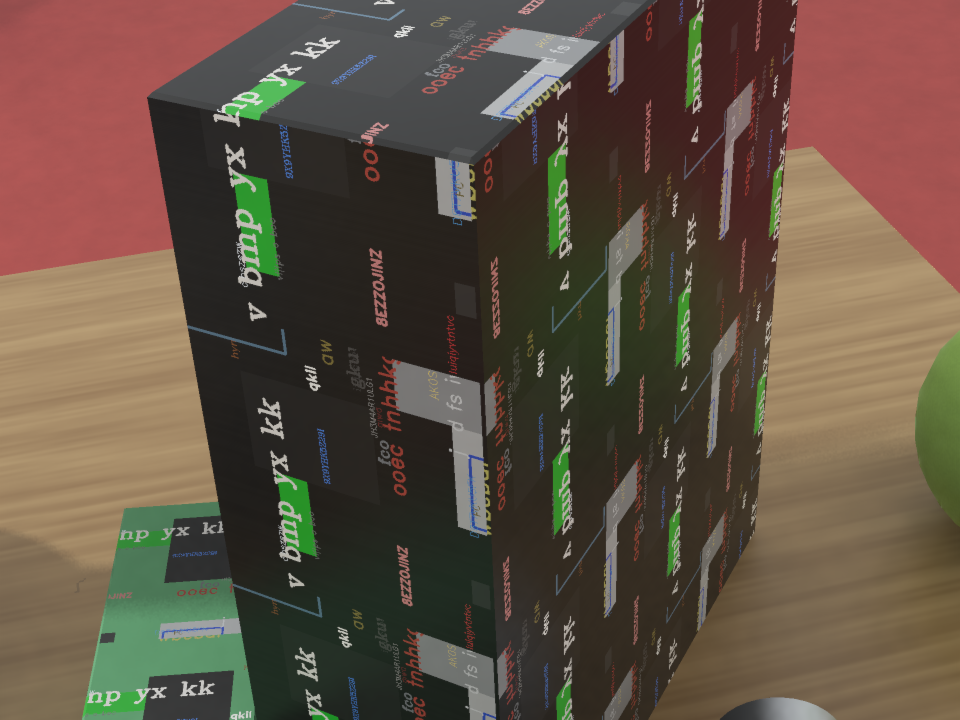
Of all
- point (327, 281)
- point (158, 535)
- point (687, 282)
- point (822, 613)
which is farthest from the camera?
point (822, 613)

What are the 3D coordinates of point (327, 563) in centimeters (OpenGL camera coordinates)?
(-3.0, -4.0, -30.2)

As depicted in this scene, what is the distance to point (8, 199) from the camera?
217.2 centimetres

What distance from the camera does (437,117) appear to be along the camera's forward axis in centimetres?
24.6

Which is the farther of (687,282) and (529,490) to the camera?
(687,282)

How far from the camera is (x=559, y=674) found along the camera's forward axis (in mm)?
329

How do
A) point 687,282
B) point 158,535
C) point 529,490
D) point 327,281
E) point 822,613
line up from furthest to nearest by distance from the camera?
1. point 822,613
2. point 158,535
3. point 687,282
4. point 529,490
5. point 327,281

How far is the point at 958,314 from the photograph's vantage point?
55.9cm

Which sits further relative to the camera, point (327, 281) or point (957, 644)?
point (957, 644)

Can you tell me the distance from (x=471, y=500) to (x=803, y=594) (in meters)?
0.199

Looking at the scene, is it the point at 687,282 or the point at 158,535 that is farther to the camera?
the point at 158,535

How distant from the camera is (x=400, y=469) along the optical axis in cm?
27.8

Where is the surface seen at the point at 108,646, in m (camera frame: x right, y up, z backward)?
(-0.090, -0.069, -0.369)

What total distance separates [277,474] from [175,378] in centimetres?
26.0

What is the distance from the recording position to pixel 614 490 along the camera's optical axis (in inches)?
13.10

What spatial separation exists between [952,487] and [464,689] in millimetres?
187

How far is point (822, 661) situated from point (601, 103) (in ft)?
0.683

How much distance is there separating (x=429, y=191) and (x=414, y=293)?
0.020m

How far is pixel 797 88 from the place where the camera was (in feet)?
7.782

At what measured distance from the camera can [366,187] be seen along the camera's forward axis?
0.246 m

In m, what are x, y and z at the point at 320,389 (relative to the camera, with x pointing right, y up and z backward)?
(-0.029, -0.005, -0.276)

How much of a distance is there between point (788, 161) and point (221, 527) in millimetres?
353

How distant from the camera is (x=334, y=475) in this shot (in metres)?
0.287
